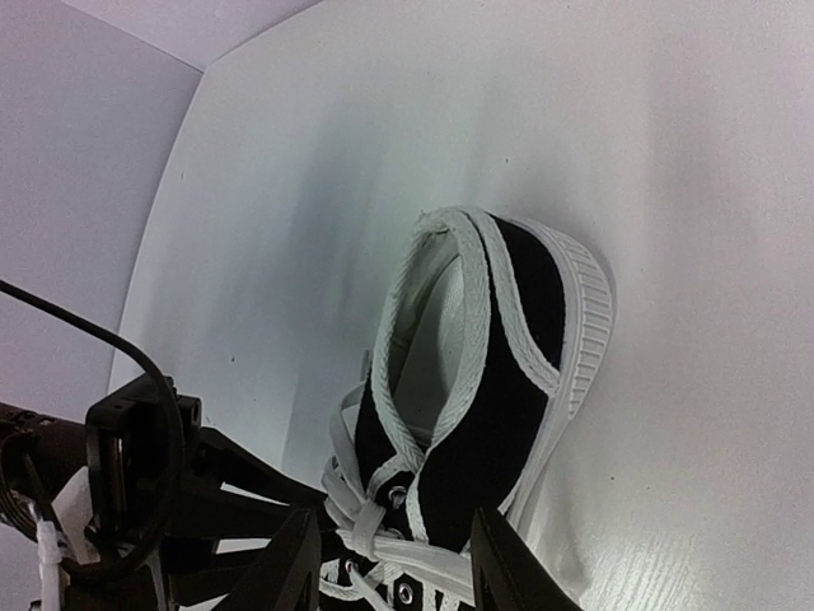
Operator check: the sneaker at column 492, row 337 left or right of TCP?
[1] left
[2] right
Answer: [2] right
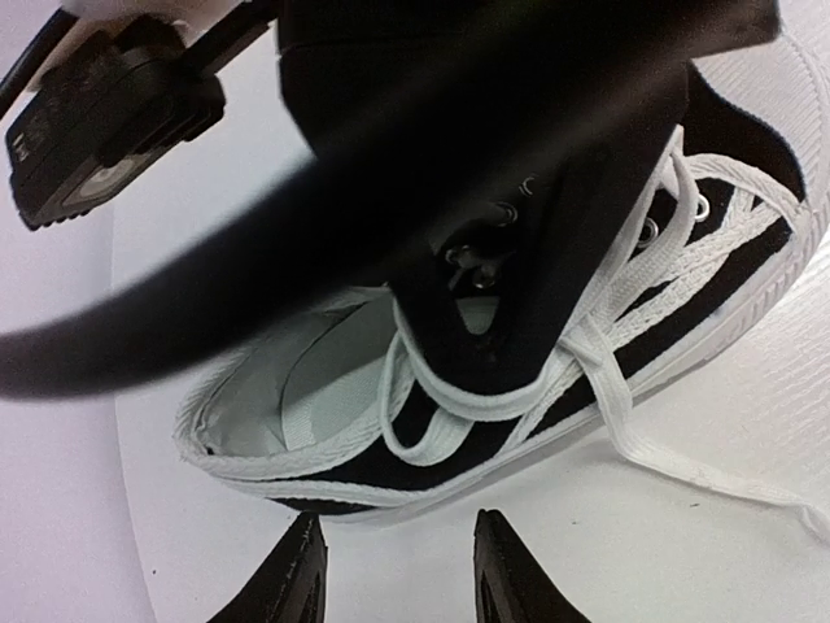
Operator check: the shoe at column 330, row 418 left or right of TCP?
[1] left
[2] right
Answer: [1] left
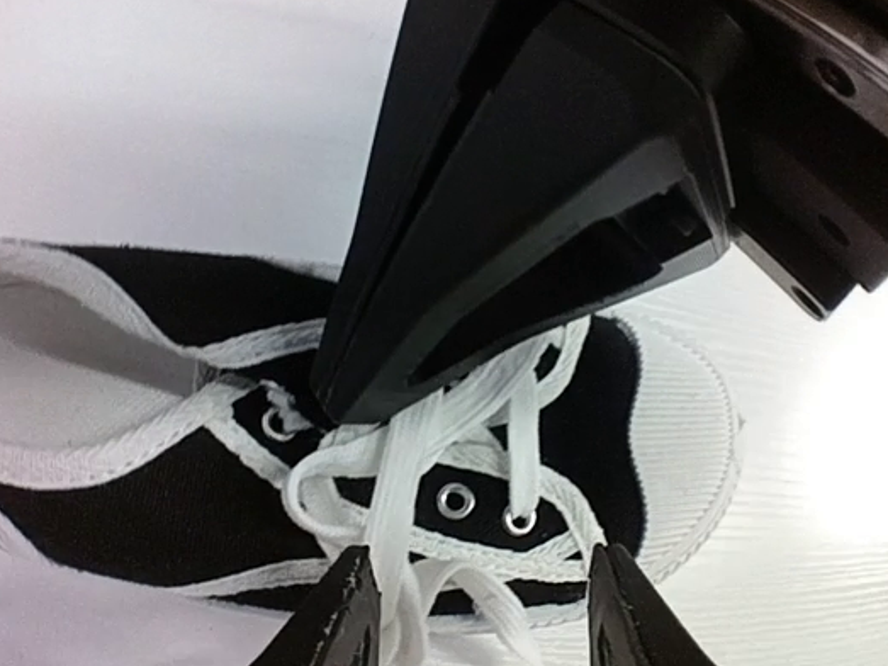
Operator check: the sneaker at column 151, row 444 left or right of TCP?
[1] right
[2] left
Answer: [2] left
